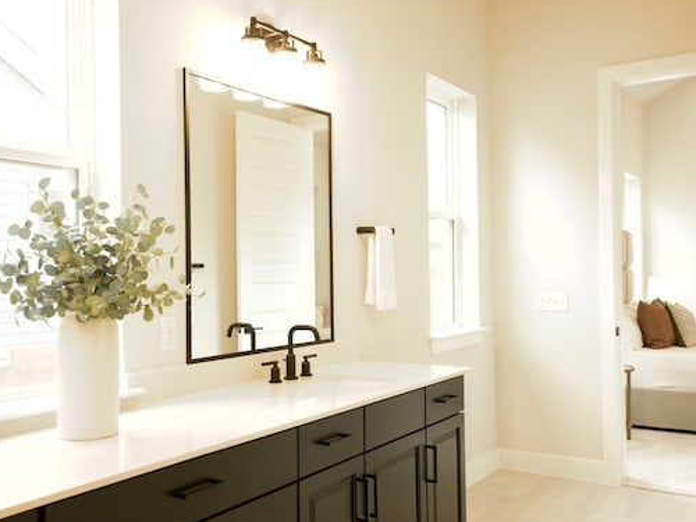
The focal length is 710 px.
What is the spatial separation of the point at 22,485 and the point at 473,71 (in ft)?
12.2

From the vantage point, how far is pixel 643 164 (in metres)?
7.91

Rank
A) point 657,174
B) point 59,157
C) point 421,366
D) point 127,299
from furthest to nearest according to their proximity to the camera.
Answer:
point 657,174 → point 421,366 → point 59,157 → point 127,299

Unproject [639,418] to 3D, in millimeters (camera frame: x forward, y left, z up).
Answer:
(5424, -2184, -1180)

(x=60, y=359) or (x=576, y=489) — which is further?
(x=576, y=489)

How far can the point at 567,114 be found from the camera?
4.33 m

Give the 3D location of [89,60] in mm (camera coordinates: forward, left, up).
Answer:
(2123, 784, 609)

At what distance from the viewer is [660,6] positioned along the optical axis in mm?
4047

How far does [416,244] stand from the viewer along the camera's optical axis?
12.1 feet

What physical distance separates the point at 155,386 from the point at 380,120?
1.81 metres

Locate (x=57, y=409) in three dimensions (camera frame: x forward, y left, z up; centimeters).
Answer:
(166, 69, -35)

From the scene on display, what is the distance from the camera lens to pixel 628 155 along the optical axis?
7.52 m

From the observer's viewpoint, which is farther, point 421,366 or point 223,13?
point 421,366

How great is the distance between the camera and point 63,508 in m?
1.25

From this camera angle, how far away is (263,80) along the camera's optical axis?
269cm

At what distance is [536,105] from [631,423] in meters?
2.49

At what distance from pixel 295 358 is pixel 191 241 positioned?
654 millimetres

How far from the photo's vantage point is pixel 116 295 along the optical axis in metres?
1.63

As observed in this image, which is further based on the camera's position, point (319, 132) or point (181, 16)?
point (319, 132)

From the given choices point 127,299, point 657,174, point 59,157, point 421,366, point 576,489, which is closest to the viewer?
point 127,299

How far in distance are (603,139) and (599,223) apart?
19.2 inches

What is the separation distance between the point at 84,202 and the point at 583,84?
344 cm

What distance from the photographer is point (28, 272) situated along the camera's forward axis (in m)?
1.61
